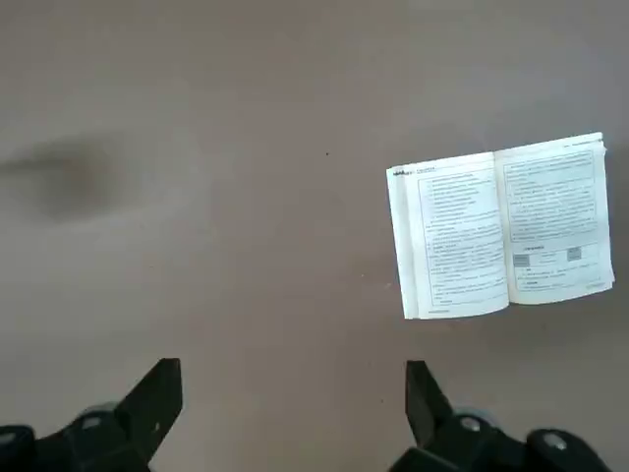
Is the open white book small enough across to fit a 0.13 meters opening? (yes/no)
No
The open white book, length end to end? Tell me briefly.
I'd guess 0.343 meters.
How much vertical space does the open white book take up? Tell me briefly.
It's 0.040 meters tall.
